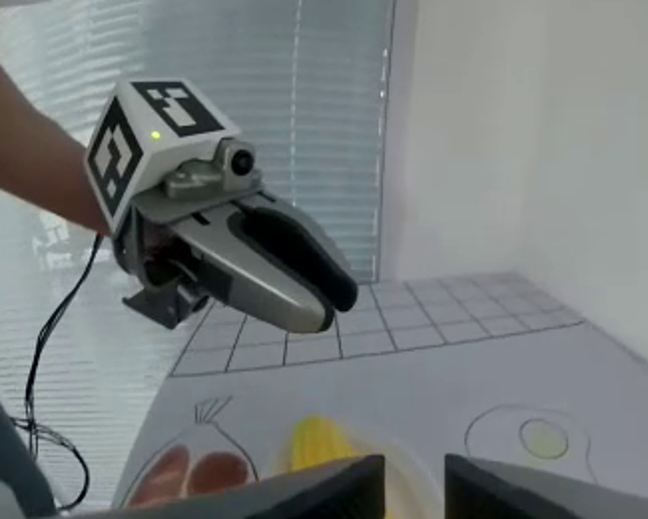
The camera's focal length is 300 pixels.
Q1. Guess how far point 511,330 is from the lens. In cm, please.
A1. 35.2 centimeters

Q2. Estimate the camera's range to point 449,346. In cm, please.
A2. 33.8 centimeters

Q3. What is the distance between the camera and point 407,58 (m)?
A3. 0.441 meters

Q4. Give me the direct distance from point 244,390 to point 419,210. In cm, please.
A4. 39.4 centimeters

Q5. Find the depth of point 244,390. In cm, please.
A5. 30.2 centimeters

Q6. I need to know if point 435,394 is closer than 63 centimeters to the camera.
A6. yes

